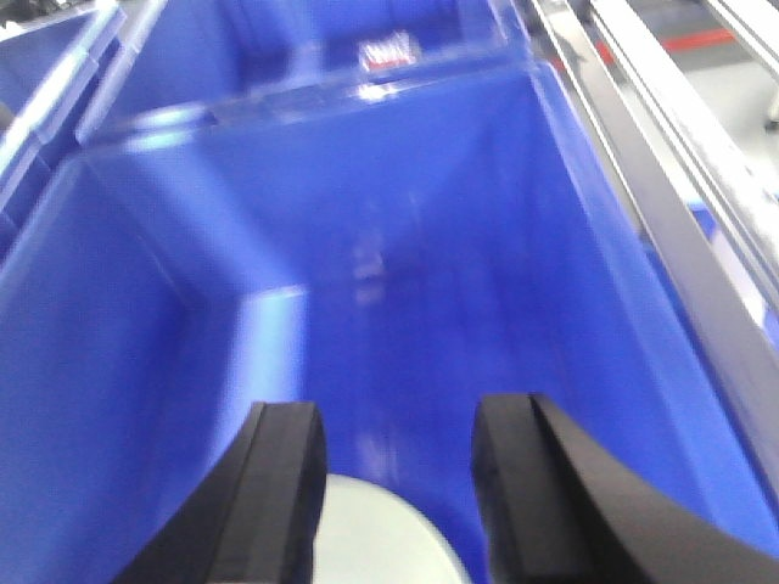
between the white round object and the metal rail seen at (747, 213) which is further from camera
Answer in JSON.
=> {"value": "metal rail"}
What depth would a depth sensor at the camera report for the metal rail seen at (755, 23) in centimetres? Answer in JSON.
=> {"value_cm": 75.1}
